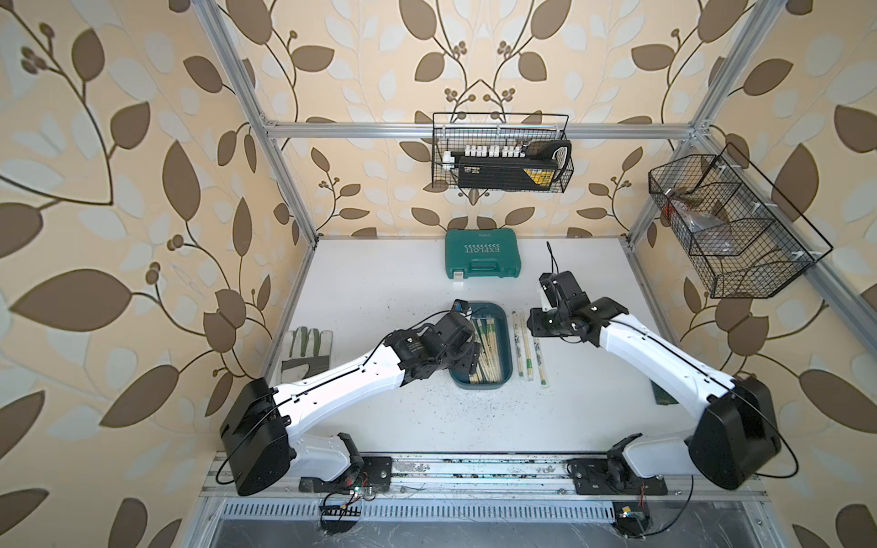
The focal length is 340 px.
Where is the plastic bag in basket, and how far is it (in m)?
(710, 233), 0.712 m
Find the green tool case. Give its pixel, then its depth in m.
(470, 252), 1.117 m
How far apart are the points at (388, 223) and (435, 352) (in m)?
0.725
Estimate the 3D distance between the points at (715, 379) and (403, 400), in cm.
66.2
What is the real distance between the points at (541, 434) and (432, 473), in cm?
27.5
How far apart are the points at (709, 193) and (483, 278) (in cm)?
64.2
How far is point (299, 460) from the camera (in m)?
0.496
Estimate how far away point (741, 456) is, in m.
0.416
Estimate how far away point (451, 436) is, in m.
0.817
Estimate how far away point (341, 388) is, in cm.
47.8
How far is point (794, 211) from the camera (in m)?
0.646
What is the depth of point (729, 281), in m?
0.653
